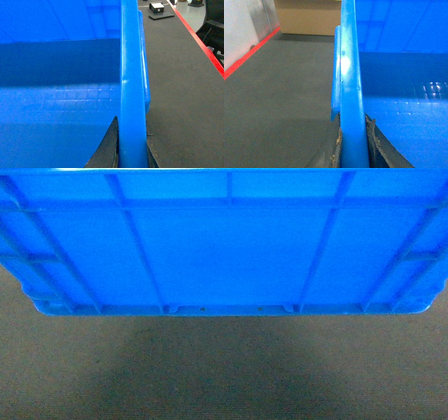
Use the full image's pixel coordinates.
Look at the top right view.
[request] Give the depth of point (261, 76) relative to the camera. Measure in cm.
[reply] It's 58.8 cm away.
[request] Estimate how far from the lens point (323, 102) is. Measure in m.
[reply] Roughly 0.470 m.
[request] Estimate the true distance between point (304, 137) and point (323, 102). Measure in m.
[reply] Estimated: 0.134 m.
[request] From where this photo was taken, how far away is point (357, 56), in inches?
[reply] About 4.6 in.
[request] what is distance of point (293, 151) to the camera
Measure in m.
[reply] The depth is 0.342 m.
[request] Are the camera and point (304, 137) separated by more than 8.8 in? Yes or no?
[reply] yes
